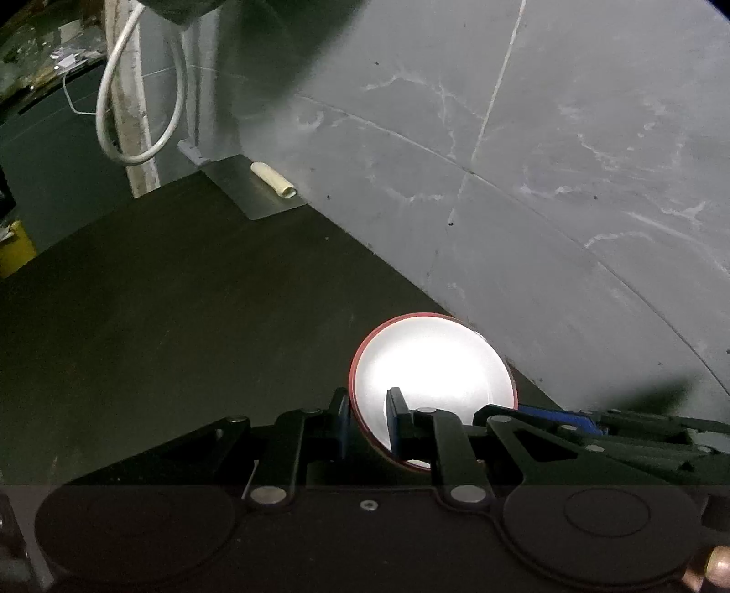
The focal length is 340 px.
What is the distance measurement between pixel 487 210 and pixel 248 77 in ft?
1.179

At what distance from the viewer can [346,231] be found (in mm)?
390

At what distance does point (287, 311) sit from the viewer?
0.305 m

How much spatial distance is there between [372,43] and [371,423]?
0.293 m

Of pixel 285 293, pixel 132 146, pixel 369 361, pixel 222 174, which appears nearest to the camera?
pixel 369 361

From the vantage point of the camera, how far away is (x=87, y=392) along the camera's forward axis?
0.214 metres

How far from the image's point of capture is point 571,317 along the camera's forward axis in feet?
0.797

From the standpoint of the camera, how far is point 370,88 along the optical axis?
0.259 meters

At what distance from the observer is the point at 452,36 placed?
18.2 cm

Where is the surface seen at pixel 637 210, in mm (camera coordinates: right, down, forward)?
(176, -65, 164)

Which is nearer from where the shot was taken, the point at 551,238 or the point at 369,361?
the point at 369,361

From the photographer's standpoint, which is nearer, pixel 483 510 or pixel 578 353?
pixel 483 510

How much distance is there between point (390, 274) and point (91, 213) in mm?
1000

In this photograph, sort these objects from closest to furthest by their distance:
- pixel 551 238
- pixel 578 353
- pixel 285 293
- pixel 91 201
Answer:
pixel 551 238 → pixel 578 353 → pixel 285 293 → pixel 91 201

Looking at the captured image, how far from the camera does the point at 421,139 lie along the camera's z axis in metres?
0.258

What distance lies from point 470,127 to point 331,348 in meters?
0.213

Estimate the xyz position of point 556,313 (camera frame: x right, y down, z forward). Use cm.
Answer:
(15.6, 0.2, 25.2)

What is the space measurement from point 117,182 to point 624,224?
3.781 feet

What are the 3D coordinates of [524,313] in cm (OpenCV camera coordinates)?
(13.6, 0.2, 27.6)

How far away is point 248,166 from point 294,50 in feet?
0.647

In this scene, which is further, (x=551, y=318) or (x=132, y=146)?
(x=132, y=146)

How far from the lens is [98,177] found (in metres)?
0.705

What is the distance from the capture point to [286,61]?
0.301 metres
